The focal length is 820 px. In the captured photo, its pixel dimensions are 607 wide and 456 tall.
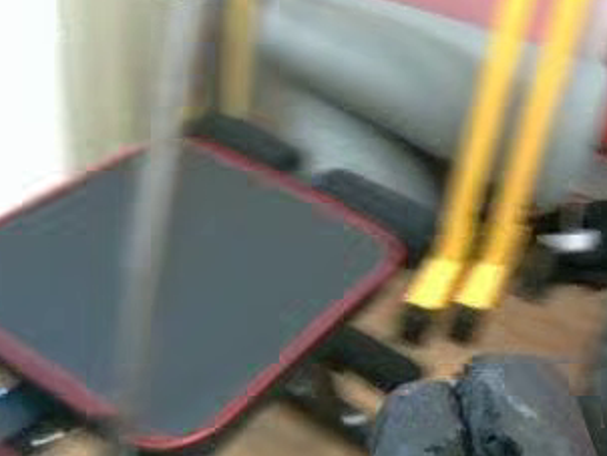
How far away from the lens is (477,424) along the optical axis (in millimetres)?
80

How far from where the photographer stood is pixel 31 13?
1119mm

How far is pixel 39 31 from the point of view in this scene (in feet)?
3.748

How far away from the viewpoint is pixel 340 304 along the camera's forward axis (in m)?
0.613

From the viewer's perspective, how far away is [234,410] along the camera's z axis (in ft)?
1.705

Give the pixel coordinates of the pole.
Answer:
(159, 187)

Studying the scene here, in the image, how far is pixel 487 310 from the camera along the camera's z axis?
4.133 feet

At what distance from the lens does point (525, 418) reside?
0.077 metres
